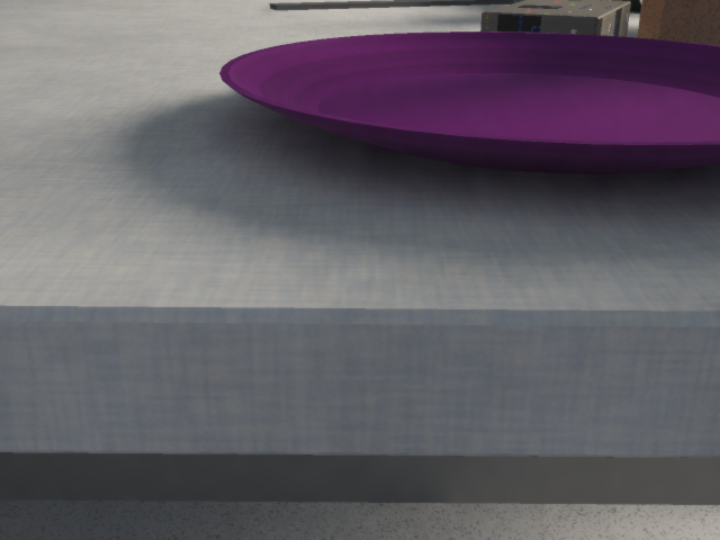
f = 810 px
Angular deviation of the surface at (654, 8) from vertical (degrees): 0 deg
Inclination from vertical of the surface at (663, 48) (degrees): 59 deg
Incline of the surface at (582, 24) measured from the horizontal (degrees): 88 deg
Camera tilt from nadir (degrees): 67 deg
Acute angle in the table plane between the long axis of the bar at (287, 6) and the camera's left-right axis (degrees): 22 deg
